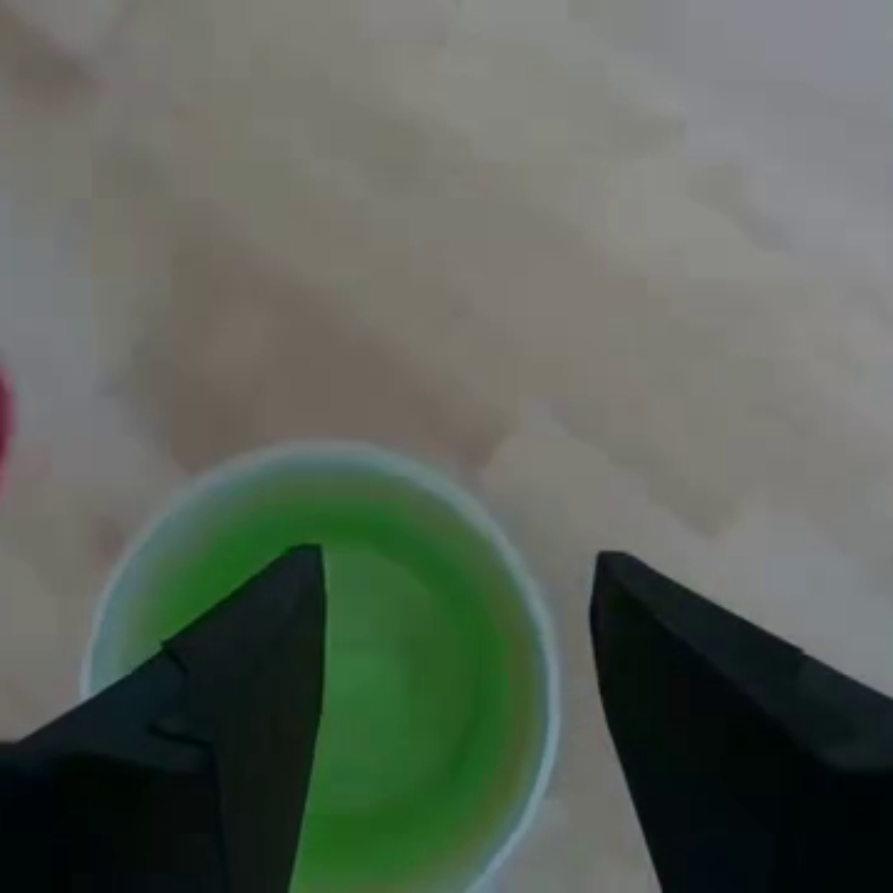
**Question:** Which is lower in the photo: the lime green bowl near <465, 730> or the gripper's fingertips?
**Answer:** the lime green bowl near <465, 730>

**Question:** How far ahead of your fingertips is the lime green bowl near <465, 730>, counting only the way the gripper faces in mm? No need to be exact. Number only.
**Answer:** 130

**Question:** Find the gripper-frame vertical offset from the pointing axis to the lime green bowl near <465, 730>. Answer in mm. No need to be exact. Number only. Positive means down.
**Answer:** 133

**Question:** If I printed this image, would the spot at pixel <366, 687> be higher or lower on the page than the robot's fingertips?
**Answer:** lower

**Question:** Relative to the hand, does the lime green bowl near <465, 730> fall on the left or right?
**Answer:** right

